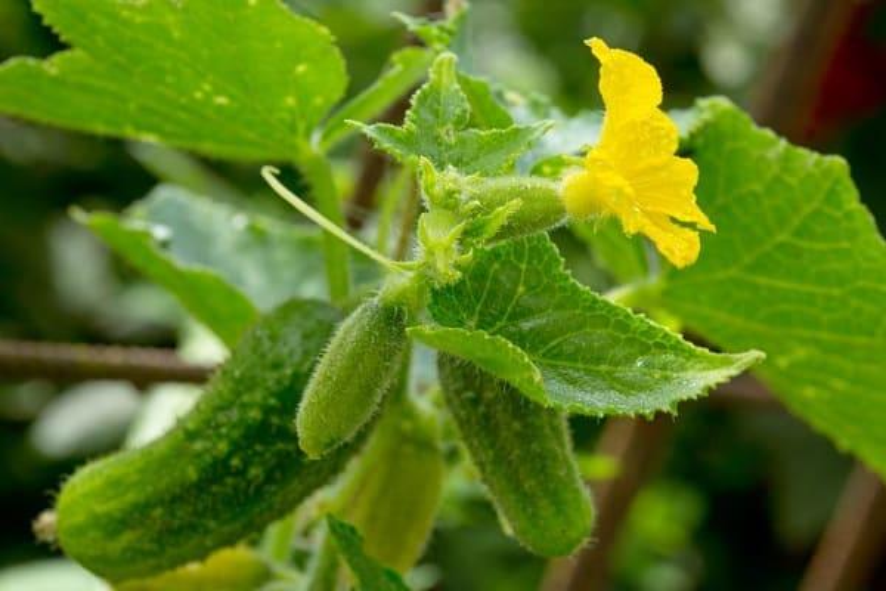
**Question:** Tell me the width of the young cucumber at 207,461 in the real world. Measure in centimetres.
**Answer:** 3.1 centimetres

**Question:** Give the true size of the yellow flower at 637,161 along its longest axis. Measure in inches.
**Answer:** 1.9 inches

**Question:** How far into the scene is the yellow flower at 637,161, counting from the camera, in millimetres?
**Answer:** 479 millimetres

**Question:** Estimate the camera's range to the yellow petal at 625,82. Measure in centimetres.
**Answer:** 47.3 centimetres

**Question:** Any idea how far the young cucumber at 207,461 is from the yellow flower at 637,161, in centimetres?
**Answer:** 13.7 centimetres

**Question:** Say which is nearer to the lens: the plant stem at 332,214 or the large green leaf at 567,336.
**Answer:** the large green leaf

